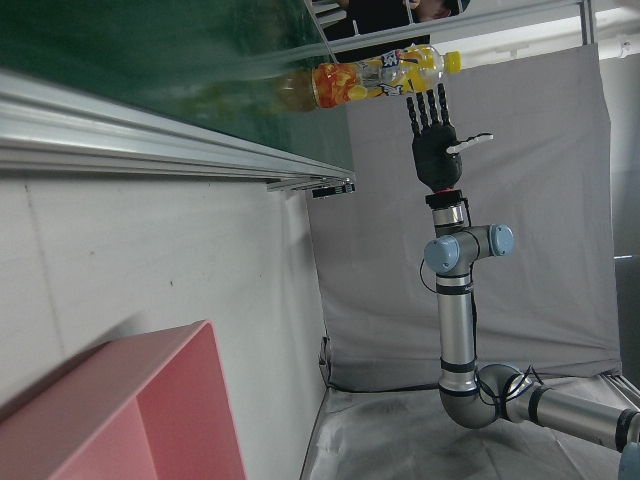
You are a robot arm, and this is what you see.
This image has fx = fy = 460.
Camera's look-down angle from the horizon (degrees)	10
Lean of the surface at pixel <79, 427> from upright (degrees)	5
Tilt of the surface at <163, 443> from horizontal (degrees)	90
